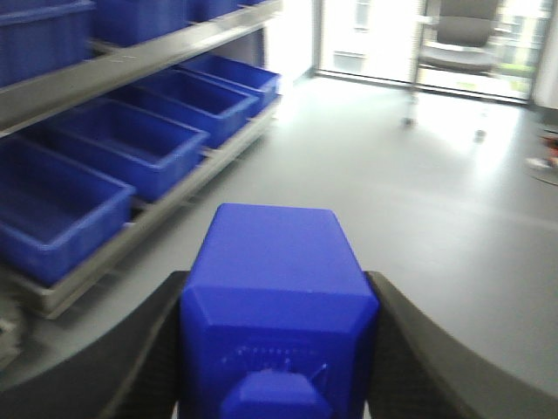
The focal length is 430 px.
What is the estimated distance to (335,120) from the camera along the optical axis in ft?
9.496

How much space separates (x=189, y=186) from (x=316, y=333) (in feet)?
5.581

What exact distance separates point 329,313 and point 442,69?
2.966m

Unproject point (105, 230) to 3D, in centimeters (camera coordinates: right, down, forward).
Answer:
(-52.8, 10.6, 132.9)

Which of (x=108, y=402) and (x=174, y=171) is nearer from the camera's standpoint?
(x=108, y=402)

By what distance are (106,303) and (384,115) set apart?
2205 millimetres

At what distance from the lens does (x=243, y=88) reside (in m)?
2.195

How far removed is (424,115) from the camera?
296.7cm

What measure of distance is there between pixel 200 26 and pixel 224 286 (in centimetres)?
169.9

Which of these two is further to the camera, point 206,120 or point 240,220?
point 206,120

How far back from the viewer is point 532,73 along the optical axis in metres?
3.129

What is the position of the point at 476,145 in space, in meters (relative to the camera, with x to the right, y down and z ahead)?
(1.176, -0.297, 2.580)

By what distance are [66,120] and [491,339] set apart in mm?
1661

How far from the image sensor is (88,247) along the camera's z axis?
1.281 meters

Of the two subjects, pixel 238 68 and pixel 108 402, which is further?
pixel 238 68

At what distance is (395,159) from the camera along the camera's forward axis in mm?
2413

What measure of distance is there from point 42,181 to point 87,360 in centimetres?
158.6

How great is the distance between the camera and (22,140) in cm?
143.2

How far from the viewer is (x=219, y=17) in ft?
5.817

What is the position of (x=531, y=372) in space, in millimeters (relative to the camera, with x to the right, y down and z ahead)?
(727, 509, 1250)

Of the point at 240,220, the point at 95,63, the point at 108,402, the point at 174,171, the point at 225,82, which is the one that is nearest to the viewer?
the point at 108,402

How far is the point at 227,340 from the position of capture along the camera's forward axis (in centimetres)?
9.2

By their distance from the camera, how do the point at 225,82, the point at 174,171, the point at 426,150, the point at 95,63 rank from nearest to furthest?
1. the point at 95,63
2. the point at 174,171
3. the point at 225,82
4. the point at 426,150
